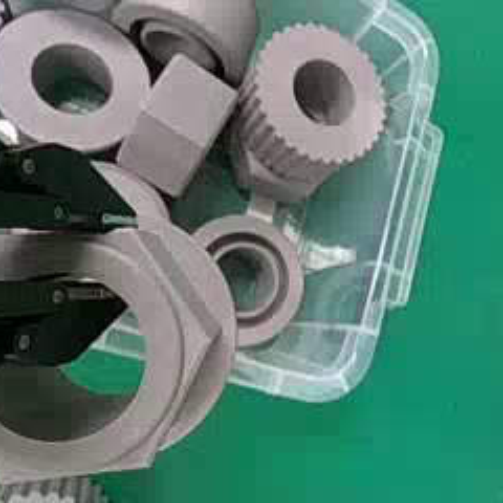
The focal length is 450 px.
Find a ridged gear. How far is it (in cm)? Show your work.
Location: (309, 124)
Opposite edges: (281, 172), (346, 41)
Size in the image = √((346 - 281)² + (172 - 41)²) = 146 px
Physical size ≈ 11.0 cm
Distance from the camera = focal length × physical size / size in the image = 450 × 11.0 / 146 = 33.9 cm
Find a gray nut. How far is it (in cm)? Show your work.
Location: (189, 105)
Opposite edges: (146, 179), (208, 74)
Size in the image = √((208 - 146)² + (179 - 74)²) = 122 px
Physical size ≈ 8.4 cm
Distance from the camera = focal length × physical size / size in the image = 450 × 8.4 / 122 = 31.0 cm
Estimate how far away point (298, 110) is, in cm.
31.6
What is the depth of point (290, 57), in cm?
31.8
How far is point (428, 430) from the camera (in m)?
0.46
